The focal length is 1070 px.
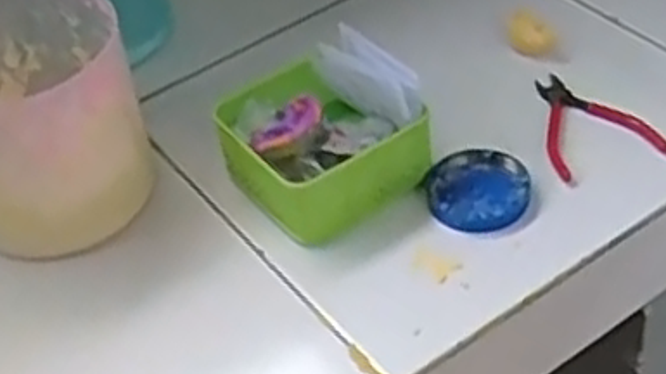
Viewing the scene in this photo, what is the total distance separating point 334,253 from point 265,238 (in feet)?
0.190

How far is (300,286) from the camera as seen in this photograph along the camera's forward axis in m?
0.772

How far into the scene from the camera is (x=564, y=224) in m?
0.787

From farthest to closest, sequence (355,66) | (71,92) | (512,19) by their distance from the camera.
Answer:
(512,19), (355,66), (71,92)

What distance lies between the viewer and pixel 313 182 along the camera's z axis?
0.770 m

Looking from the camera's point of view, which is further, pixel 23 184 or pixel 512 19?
pixel 512 19

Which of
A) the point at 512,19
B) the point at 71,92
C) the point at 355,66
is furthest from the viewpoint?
the point at 512,19

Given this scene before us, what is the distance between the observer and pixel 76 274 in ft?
2.659

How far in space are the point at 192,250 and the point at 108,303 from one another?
7.8cm

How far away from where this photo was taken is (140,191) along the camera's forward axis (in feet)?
2.726

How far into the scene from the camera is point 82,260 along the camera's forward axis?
817mm

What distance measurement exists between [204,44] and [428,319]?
396 mm

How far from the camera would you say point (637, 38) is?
93.8cm

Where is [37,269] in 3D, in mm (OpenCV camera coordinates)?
(-223, 62, 810)

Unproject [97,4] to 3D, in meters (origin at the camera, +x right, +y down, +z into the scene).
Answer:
(-0.181, -0.141, 0.825)

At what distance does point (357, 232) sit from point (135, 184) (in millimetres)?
174

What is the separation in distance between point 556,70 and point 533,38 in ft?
0.111

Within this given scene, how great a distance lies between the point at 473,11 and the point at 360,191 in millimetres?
285

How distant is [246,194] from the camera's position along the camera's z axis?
850mm

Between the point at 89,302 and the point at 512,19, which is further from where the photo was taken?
the point at 512,19

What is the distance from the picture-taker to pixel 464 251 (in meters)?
0.780

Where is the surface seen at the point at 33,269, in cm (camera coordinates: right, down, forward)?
(-22.6, 6.2, 81.1)

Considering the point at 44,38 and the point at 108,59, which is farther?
the point at 44,38
